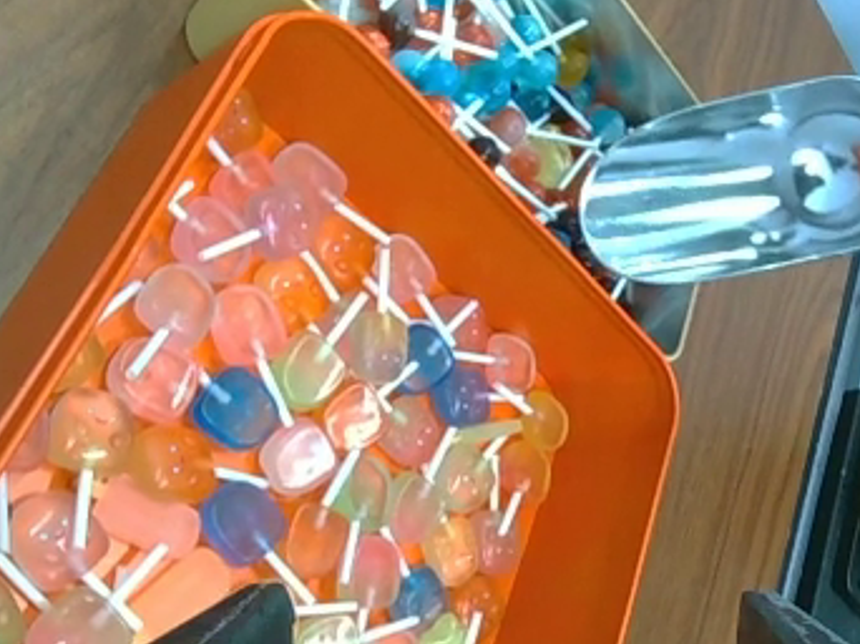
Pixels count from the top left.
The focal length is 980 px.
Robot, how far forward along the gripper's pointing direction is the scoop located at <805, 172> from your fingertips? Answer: 8.0 inches along the approach axis.
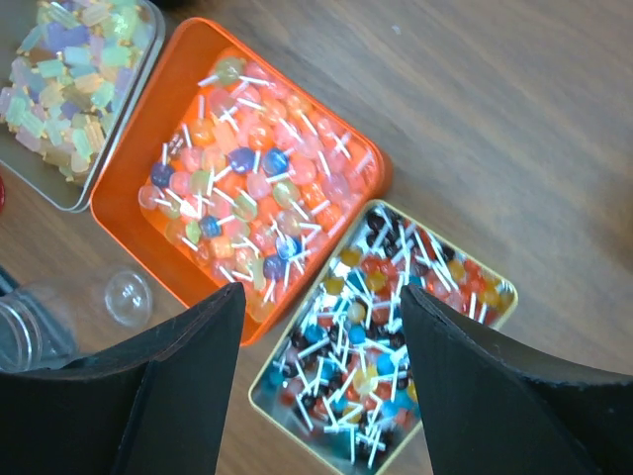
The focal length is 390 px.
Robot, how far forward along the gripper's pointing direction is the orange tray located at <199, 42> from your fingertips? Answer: 8.9 inches along the approach axis.
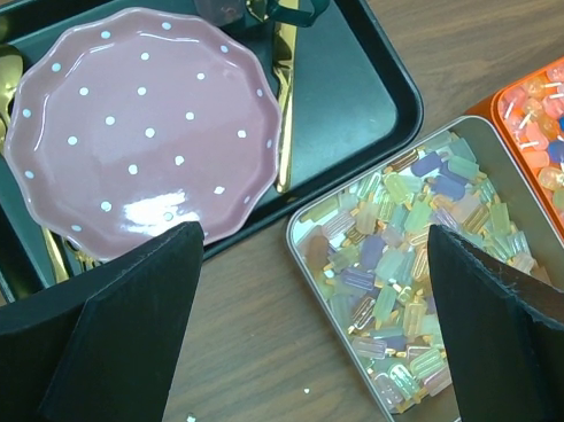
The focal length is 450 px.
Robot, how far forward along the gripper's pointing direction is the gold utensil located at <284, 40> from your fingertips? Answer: 10.0 inches along the approach axis.
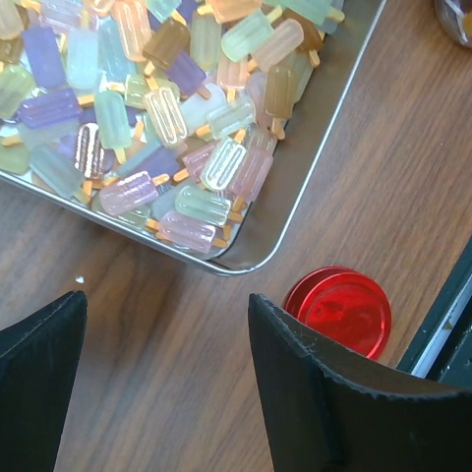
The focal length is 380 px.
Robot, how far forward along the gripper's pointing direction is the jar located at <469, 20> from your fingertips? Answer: 6.1 inches along the approach axis.
